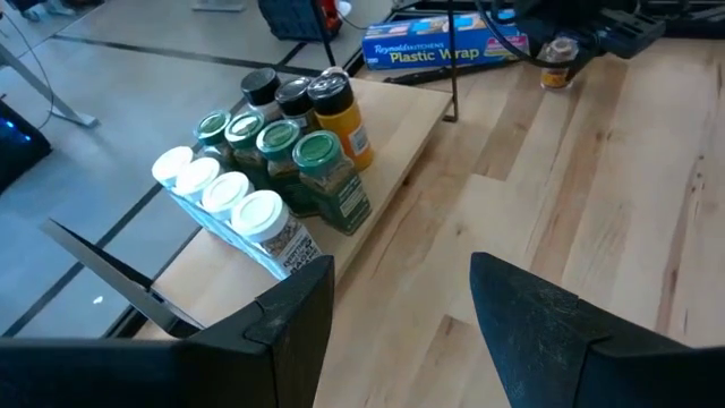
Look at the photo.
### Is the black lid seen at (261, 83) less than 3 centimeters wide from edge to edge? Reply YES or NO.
NO

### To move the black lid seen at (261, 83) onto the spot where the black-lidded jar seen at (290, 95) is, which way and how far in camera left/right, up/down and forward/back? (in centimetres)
3.7 centimeters to the right; 2.0 centimeters down; 1.8 centimeters back

